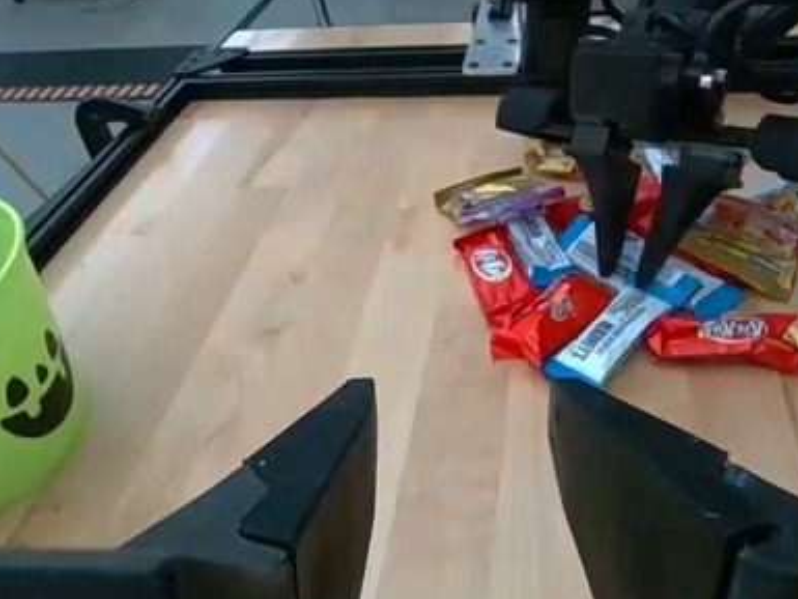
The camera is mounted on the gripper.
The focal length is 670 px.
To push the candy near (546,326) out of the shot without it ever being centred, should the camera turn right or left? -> left
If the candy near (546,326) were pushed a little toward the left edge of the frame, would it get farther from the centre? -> no
